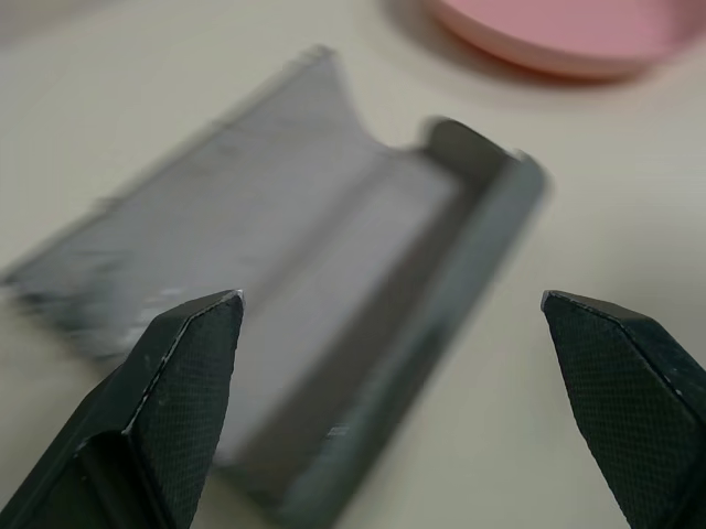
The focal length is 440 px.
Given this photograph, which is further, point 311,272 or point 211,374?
point 311,272

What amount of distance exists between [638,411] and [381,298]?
103 mm

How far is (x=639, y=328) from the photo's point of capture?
2.86 inches

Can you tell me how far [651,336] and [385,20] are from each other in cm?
26.9

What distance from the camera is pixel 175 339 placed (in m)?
0.069

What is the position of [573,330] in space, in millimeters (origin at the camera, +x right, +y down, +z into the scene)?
(45, 13, 89)

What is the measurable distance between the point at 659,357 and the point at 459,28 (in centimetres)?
22.4

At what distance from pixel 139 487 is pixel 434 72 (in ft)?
0.819

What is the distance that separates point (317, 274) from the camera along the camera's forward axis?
0.559 feet

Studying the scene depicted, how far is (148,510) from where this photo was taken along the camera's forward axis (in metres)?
0.059

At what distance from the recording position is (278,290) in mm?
166

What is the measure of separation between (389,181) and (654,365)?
5.77 inches

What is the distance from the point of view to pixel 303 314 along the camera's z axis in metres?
0.160

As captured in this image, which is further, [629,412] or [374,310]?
[374,310]

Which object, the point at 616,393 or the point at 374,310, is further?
the point at 374,310

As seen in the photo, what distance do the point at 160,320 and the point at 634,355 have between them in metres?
0.079

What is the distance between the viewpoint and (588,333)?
83mm

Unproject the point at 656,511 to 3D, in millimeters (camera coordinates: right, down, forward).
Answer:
(45, 36, 63)

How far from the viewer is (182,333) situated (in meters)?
0.071

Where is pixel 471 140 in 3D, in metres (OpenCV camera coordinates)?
(0.052, -0.055, 0.188)

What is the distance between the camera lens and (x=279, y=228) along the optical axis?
182 millimetres
